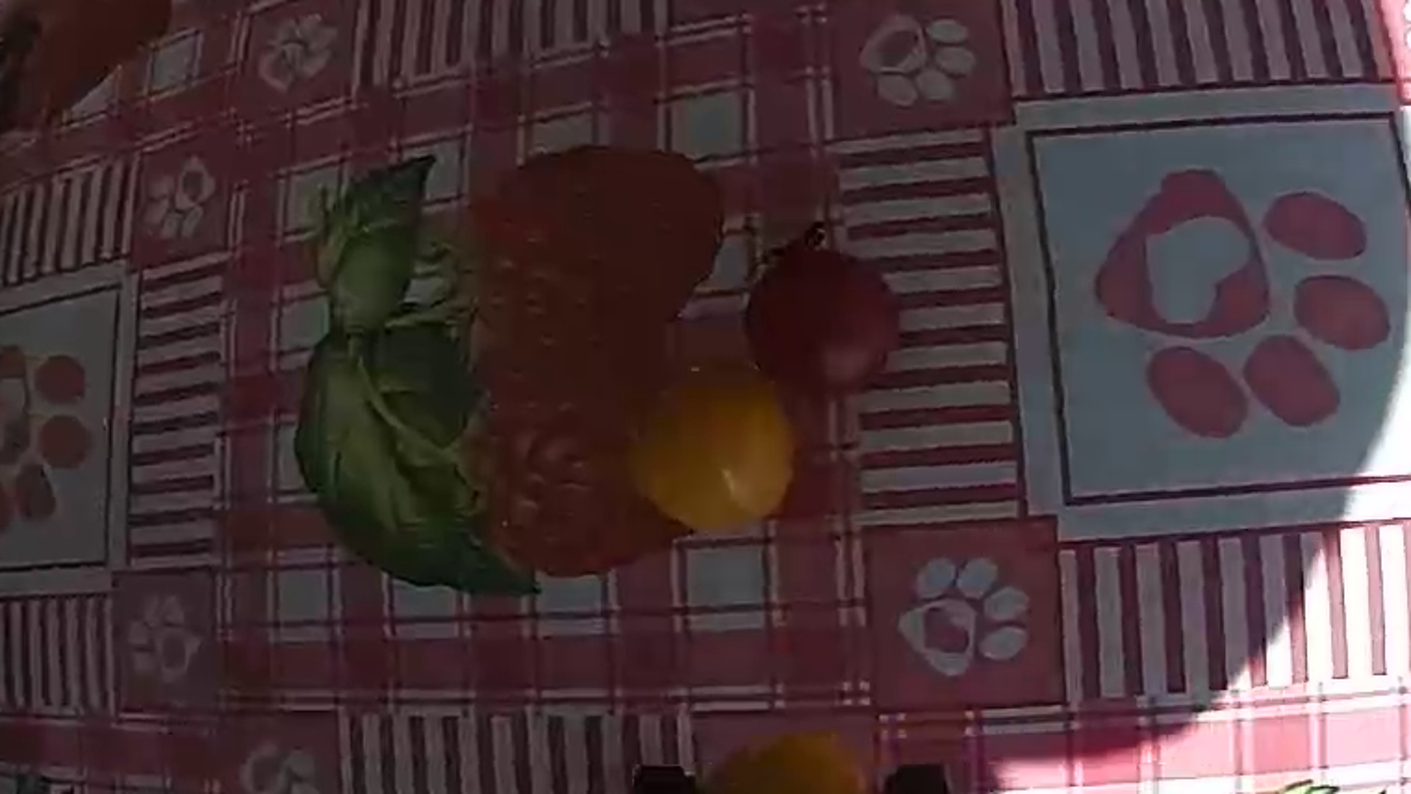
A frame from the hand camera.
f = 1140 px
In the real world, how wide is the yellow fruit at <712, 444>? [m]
0.024m
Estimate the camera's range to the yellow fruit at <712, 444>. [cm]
16.4cm
